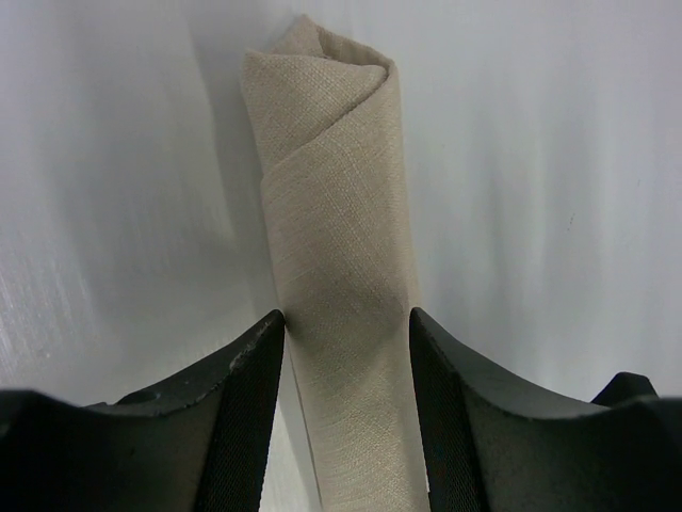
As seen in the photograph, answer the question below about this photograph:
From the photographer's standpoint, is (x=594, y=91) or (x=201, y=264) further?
(x=594, y=91)

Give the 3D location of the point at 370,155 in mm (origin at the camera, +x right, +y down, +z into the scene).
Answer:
(8, -33, 136)

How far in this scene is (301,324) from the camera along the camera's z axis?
0.149 m

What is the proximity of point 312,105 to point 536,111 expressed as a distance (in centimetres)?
17.1

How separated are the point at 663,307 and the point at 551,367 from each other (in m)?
0.205

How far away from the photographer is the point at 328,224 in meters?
0.137

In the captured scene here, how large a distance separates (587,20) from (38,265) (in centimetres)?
31.8

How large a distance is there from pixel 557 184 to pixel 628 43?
126 millimetres

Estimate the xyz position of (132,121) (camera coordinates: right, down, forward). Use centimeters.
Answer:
(-6.6, -4.2, 12.7)

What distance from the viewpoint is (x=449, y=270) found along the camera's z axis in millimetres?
219

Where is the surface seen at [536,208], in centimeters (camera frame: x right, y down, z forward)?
(11.7, -3.1, 25.8)

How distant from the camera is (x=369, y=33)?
0.171 metres

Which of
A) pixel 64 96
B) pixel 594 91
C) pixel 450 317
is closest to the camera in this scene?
pixel 64 96

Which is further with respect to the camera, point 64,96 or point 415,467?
point 415,467

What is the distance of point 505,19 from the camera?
8.54 inches

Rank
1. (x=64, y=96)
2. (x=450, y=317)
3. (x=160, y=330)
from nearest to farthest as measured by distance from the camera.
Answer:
(x=64, y=96), (x=160, y=330), (x=450, y=317)

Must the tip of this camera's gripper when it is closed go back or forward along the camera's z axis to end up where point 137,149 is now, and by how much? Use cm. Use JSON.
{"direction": "back", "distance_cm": 2.0}

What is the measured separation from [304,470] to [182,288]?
0.331 ft

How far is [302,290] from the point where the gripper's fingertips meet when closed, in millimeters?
16

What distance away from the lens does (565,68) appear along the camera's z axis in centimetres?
25.4

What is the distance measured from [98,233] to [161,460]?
9.4 centimetres

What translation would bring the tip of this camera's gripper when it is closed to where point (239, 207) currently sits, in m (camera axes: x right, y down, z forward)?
(-0.037, -0.037, 0.001)

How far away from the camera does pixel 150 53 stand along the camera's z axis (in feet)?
0.418

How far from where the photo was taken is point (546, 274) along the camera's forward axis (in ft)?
0.901

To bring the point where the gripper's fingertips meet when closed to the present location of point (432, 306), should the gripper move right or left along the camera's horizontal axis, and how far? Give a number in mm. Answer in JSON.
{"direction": "right", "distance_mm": 46}

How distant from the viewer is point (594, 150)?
0.288 m

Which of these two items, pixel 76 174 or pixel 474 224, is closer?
pixel 76 174
